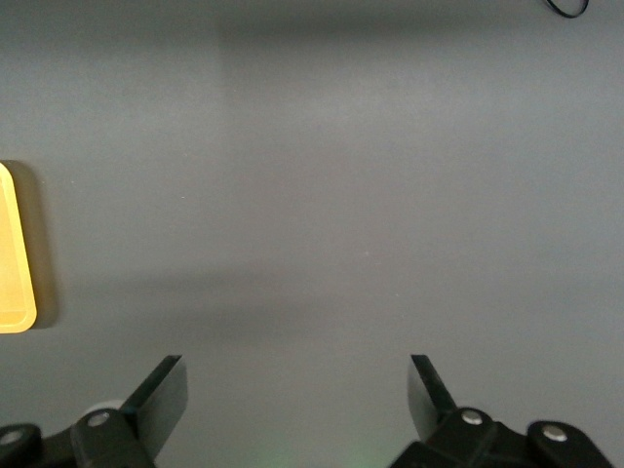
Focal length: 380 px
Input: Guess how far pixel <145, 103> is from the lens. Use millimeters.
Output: About 542 millimeters from the camera.
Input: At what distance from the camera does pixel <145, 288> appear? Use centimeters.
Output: Maybe 59 centimeters.
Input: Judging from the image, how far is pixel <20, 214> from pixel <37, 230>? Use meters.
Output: Approximately 0.03 meters.
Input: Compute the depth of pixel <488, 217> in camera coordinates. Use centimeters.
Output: The depth is 59 centimeters.
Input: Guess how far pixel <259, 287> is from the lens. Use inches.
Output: It's 24 inches away.
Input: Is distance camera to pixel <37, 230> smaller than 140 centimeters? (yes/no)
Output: yes
